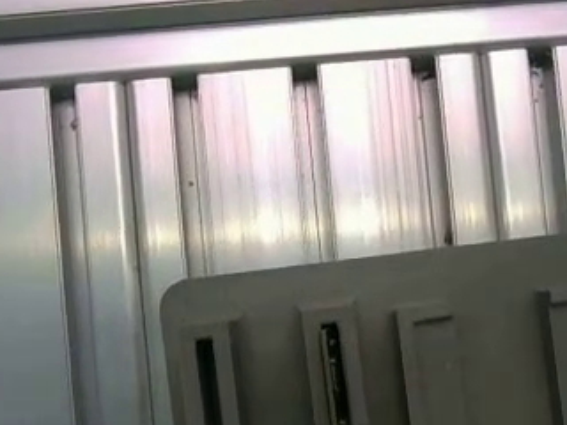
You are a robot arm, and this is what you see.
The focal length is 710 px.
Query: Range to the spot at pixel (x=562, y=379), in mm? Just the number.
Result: 205
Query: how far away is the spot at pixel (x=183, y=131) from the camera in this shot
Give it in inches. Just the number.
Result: 9.6
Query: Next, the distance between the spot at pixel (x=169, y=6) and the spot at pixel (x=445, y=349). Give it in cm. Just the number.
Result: 14.4
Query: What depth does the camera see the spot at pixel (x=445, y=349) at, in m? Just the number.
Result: 0.207
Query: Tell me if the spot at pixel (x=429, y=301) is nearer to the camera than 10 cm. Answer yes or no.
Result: No
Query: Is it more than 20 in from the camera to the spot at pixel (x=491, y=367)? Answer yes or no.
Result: No
